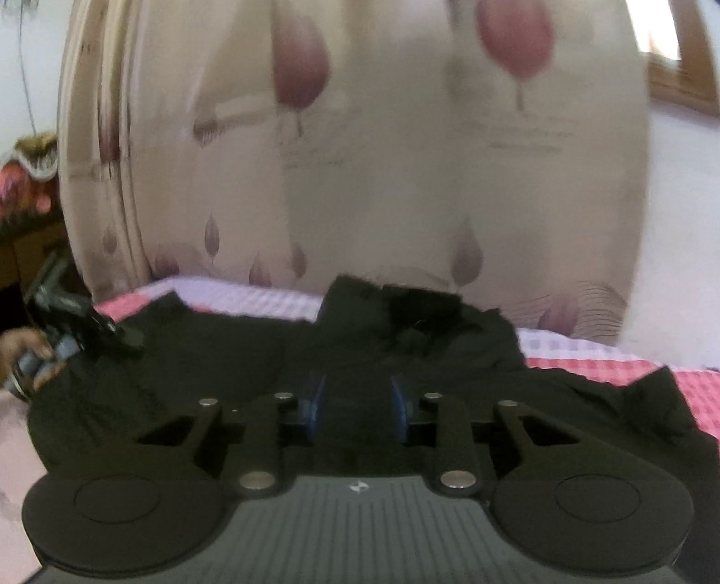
Query: Camera-to-pixel (x=607, y=278) range, in inches? Don't use digits.
Result: Thirteen inches.
Query: What depth does the camera see pixel (x=543, y=82) at, in inches? Don't use digits.
Result: Twelve inches.
Query: Would you say pixel (x=413, y=100) lies more than 8 inches from where the camera is?
Result: Yes.
Query: Is pixel (x=188, y=217) farther from the camera than pixel (x=362, y=252), or is it the other way around?
Result: Pixel (x=188, y=217).
Query: Where along the depth axis is pixel (x=257, y=267), counting from the camera, in inches? Don't use digits.
Result: Twenty-four inches.
Query: What distance separates pixel (x=524, y=34) from the camera, in inches? Don't use digits.
Result: Eleven inches.
